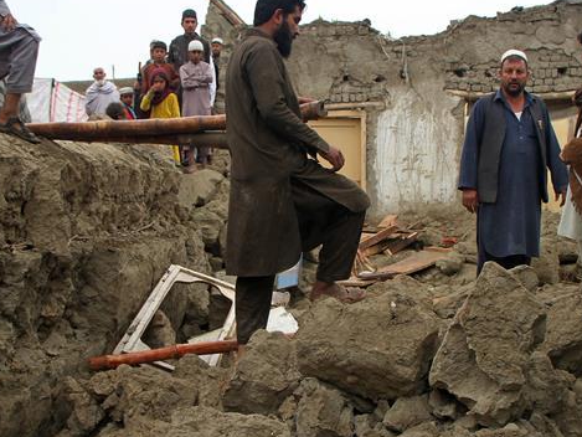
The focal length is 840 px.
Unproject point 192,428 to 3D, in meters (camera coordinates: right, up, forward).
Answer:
(-0.28, -0.60, 2.39)

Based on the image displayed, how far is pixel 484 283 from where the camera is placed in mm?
2871

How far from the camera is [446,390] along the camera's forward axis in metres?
2.83

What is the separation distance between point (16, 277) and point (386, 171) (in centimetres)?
915

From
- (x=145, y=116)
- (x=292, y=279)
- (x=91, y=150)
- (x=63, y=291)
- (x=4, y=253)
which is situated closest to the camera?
(x=4, y=253)

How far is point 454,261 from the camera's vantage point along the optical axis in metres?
8.73

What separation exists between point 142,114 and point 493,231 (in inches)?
221

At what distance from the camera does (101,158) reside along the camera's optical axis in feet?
17.2

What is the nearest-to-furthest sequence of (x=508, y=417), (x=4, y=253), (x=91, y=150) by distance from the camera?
(x=508, y=417)
(x=4, y=253)
(x=91, y=150)

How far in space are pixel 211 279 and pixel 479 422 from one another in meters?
3.14

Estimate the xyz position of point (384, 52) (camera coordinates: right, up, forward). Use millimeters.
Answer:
(1368, 2431, 12316)

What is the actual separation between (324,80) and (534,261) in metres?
6.35

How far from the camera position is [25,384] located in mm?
3561

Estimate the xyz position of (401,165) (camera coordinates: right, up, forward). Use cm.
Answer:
(164, 78, 1237)

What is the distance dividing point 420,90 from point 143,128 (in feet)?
26.5

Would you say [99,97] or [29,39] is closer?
[29,39]

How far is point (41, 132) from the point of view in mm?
4731

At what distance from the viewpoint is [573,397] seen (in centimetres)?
311

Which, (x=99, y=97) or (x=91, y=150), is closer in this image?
(x=91, y=150)

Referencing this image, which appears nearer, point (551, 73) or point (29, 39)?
point (29, 39)

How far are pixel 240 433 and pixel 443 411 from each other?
2.55ft

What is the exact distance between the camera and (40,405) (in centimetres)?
370

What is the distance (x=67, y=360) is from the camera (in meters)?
4.09
